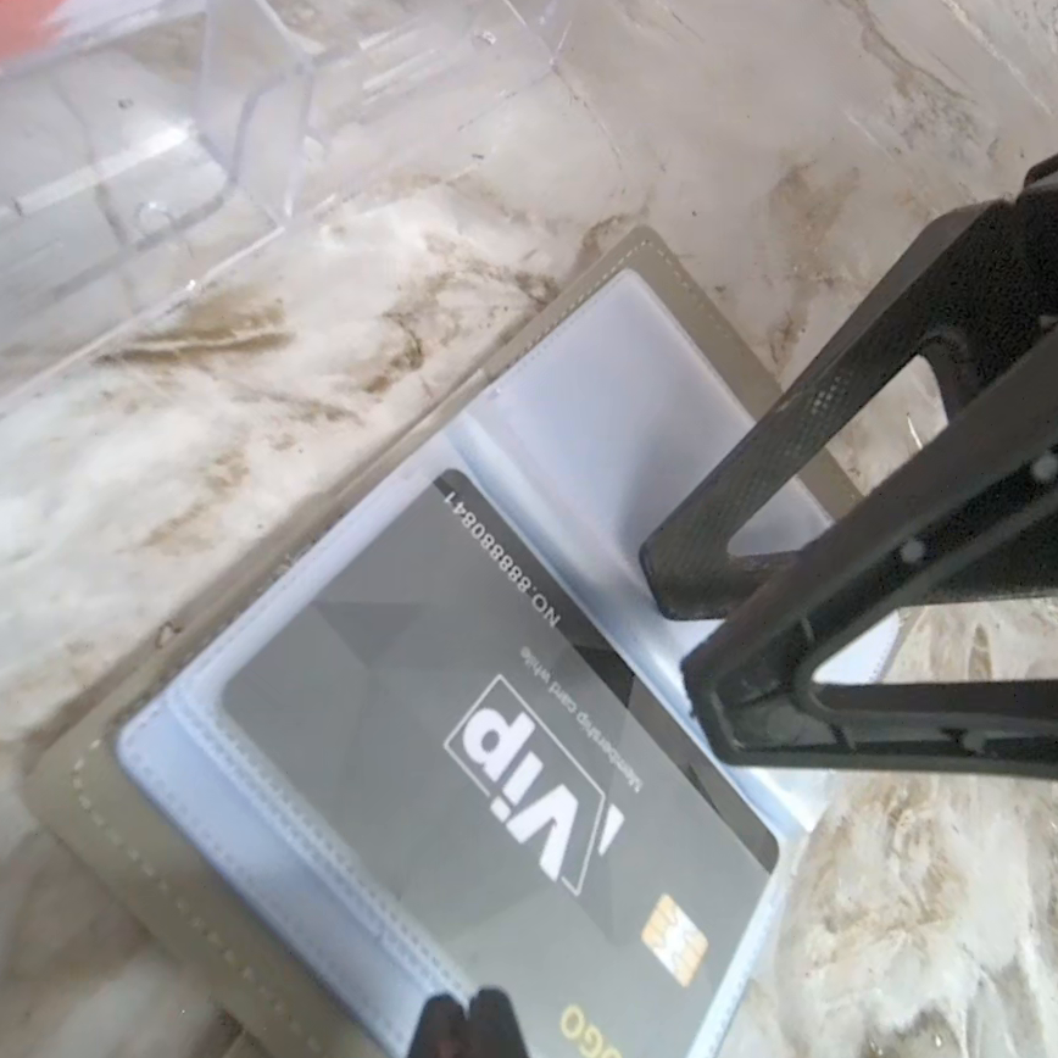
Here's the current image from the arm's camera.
Input: What's the camera depth reading for the black VIP card at [443, 702], in cm?
Output: 12.7 cm
Input: length the black VIP card at [443, 702] please
Answer in cm.
Output: 8.7 cm
